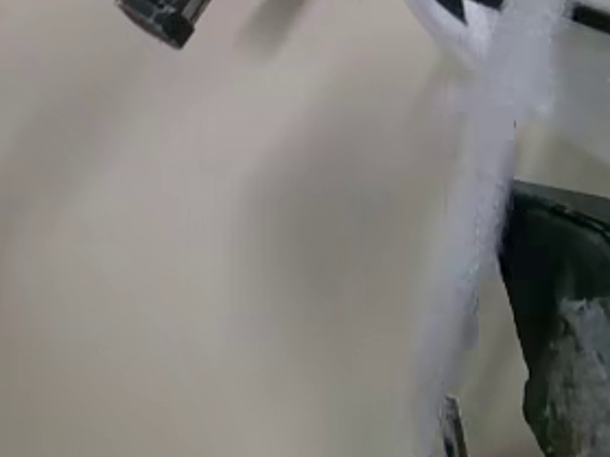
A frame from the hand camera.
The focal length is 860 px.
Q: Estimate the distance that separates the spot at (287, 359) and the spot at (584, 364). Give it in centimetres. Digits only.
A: 8.1
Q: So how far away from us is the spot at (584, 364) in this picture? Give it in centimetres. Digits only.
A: 8.4
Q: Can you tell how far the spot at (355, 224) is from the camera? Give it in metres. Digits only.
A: 0.159
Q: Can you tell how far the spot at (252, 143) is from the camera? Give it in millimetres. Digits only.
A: 179
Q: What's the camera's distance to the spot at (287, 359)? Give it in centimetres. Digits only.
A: 15.8
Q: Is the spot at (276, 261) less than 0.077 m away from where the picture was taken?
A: No.
